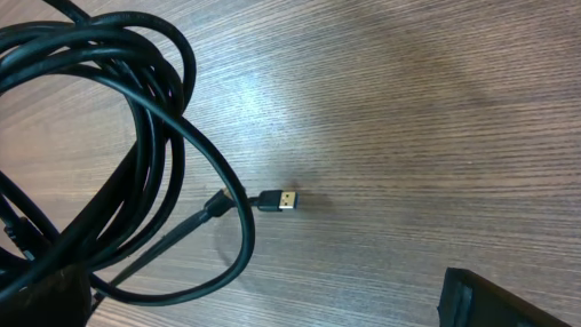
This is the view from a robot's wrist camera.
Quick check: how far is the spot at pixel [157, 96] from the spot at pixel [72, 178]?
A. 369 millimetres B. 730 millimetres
A. 369 millimetres
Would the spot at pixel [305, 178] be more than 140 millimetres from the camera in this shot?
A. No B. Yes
B. Yes
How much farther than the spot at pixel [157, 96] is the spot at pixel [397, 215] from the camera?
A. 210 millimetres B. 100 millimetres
B. 100 millimetres
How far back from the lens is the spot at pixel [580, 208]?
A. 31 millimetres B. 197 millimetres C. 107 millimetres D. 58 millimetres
B. 197 millimetres
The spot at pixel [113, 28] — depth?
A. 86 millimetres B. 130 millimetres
B. 130 millimetres
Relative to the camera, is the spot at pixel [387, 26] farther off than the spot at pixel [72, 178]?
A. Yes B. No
B. No
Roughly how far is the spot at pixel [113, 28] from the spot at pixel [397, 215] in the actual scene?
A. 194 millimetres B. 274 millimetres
A. 194 millimetres
